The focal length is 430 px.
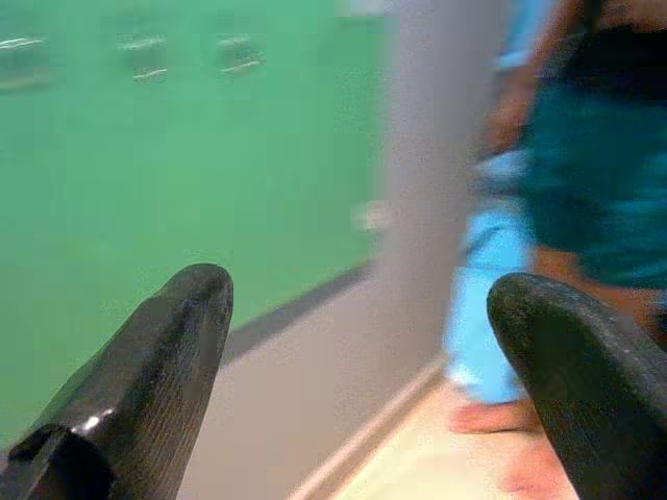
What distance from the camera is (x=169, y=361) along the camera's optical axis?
0.066m

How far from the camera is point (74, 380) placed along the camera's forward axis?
0.060 metres

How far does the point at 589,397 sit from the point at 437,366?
40.47 inches

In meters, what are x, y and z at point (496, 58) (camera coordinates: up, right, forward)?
(0.375, 0.316, 0.834)

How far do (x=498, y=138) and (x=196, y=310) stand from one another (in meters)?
0.902

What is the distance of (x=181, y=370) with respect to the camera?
0.234 ft

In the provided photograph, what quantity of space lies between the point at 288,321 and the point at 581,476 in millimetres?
537

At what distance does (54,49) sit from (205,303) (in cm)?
31.9

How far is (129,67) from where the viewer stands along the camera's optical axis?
13.29 inches

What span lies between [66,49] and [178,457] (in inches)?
13.31

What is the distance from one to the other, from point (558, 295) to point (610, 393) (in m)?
0.022

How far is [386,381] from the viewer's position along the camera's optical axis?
892 mm

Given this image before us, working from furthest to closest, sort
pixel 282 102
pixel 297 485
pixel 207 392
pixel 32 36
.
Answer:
pixel 297 485, pixel 282 102, pixel 32 36, pixel 207 392

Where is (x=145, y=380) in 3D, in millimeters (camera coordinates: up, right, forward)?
(-19, -27, 61)

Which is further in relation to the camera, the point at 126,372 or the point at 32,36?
the point at 32,36

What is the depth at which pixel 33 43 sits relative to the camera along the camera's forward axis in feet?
0.958

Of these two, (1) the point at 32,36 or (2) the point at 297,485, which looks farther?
(2) the point at 297,485

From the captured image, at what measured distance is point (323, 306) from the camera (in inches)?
25.41

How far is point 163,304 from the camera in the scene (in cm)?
7.6

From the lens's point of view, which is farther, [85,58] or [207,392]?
[85,58]

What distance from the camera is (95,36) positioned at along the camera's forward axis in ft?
1.033

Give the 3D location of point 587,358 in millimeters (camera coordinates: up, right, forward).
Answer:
(-18, 42, 70)

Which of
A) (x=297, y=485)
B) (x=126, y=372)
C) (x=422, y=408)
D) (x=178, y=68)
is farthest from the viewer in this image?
(x=422, y=408)
